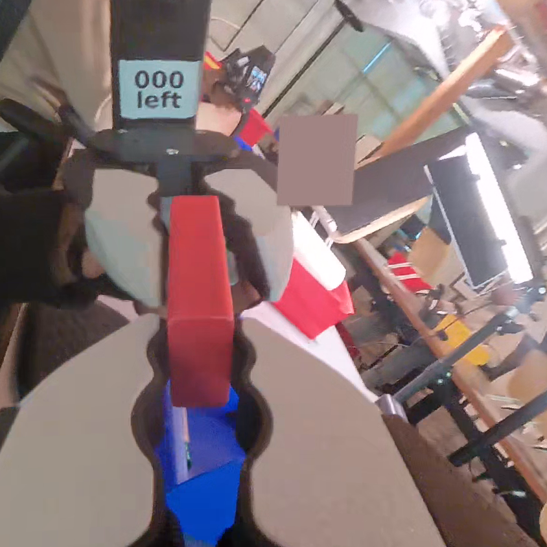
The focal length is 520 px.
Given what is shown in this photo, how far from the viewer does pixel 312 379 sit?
0.337 ft

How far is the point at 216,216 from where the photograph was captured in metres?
0.15

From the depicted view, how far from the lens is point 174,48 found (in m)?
0.26

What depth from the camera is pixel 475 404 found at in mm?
2174

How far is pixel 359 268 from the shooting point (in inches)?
139.09

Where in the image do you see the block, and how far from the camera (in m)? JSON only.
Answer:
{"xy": [200, 306], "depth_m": 0.117}

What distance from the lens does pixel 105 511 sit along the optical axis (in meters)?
0.07

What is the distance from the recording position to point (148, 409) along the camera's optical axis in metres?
0.09

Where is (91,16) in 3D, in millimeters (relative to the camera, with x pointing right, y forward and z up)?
(-314, 922, 418)

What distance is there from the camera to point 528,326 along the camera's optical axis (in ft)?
16.82
